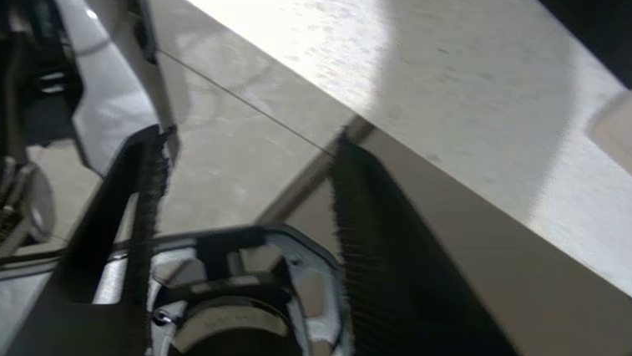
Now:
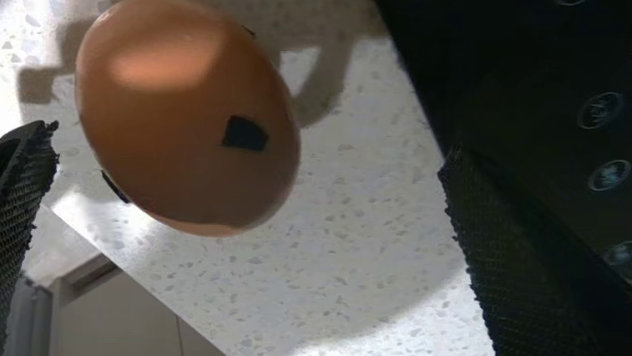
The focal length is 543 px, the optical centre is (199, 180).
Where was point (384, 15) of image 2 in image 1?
out of view
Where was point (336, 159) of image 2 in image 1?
out of view
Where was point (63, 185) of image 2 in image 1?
hidden
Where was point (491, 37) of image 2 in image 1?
out of view
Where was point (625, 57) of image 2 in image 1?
out of view
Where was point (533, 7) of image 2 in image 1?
out of view
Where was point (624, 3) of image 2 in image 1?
out of view
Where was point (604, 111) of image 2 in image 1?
out of view
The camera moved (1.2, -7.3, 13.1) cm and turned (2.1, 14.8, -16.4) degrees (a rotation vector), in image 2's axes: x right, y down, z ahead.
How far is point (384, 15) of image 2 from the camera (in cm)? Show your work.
Match in image 1: out of view, so can't triangulate
Depth ~ 12.6 cm
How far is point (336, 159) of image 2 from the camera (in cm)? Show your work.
Match in image 1: out of view, so can't triangulate
Depth ~ 16.0 cm
